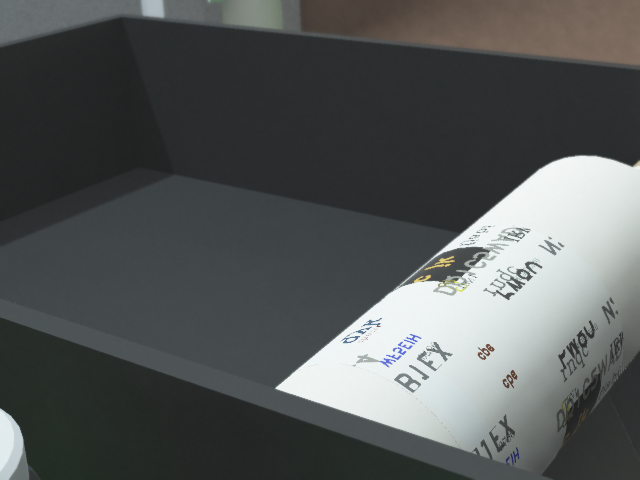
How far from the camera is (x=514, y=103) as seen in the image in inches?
26.49

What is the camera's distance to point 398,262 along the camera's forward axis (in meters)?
0.687

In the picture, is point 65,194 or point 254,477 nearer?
point 254,477

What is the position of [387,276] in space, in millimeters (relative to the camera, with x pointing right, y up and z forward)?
(39, -21, 669)

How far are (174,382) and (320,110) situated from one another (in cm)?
46.0

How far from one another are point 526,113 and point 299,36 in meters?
0.168

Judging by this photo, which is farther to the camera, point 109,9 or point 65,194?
point 109,9

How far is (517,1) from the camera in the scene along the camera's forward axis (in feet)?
13.388

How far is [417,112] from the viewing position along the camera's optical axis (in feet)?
2.348

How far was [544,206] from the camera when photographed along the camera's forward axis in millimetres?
470

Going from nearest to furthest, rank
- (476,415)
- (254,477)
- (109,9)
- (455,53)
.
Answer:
(254,477)
(476,415)
(455,53)
(109,9)

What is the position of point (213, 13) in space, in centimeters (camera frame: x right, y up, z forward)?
(-42.0, 89.2, 450.4)

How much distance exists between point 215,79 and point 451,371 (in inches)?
18.64

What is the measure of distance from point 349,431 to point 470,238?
0.182 meters

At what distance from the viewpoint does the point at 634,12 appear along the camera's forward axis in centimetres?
377.8

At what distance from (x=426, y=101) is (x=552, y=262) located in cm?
29.0

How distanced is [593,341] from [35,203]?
493mm

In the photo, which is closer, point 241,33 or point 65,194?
point 241,33

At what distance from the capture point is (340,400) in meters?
0.359

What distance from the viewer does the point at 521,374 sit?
0.394 m

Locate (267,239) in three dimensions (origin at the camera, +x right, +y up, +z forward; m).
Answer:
(-0.034, 0.000, 0.733)

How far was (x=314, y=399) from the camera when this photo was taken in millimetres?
361

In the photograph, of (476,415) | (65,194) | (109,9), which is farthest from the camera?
(109,9)
